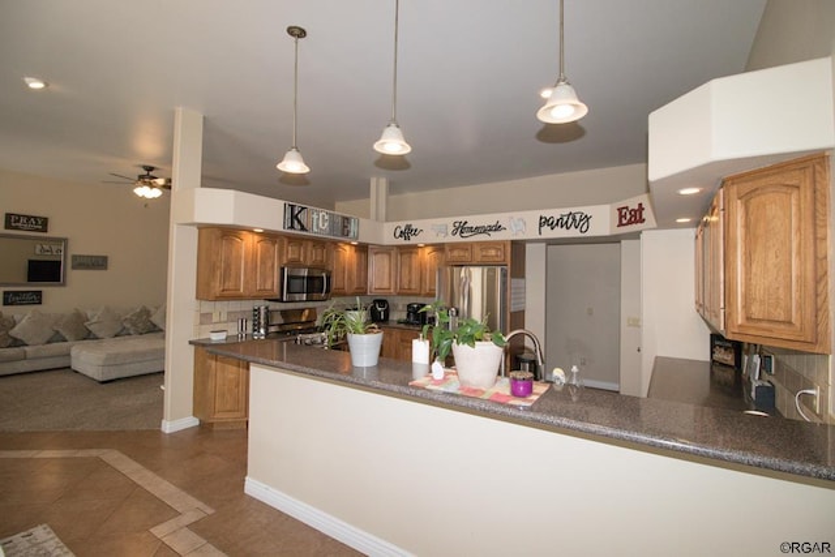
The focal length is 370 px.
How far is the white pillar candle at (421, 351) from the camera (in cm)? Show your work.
Endpoints: (420, 338), (420, 364)
Physical span ≈ 14.9 cm
Span in the image = 364 − 338 = 26 px
Depth = focal length × physical span ÷ span in the image = 370 × 14.9 ÷ 26 = 212.0 cm
